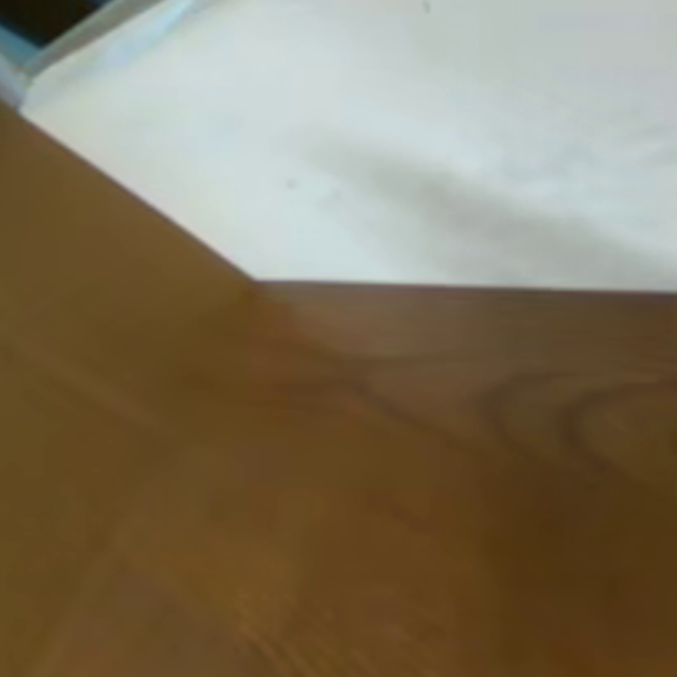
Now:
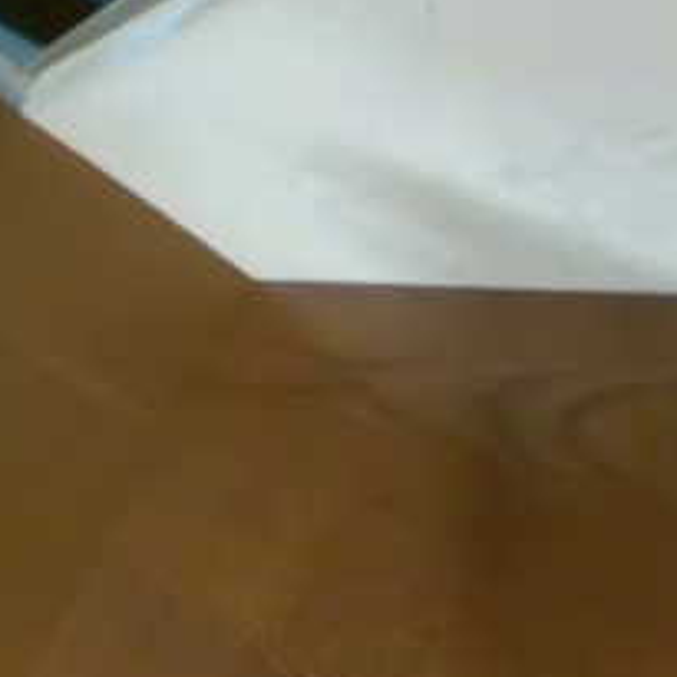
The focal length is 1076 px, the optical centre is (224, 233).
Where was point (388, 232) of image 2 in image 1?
[387, 232]
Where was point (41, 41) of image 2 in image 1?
[39, 41]
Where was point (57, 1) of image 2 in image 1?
[56, 2]
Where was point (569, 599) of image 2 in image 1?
[569, 598]
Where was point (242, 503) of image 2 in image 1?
[242, 503]
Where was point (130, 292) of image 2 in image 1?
[130, 292]
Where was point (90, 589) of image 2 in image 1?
[91, 589]
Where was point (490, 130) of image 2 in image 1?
[488, 129]
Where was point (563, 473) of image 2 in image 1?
[562, 473]
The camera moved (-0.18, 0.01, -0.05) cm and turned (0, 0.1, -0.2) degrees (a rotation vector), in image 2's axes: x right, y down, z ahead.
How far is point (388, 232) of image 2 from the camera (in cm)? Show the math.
Match in image 1: (387, 232)
Lens distortion: small
Corrected for the turn = (387, 232) rotated by (0, -0.1, 0.2) degrees = (385, 233)
Parallax in x = 385 − 388 = -3 px, too small to triangulate
Depth ≈ 92.5 cm
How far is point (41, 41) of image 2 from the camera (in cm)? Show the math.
Match in image 1: (39, 41)
Lens distortion: small
Corrected for the turn = (39, 41) rotated by (0, -0.1, 0.2) degrees = (38, 40)
Parallax in x = 38 − 41 = -3 px, too small to triangulate
Depth ≈ 118.3 cm
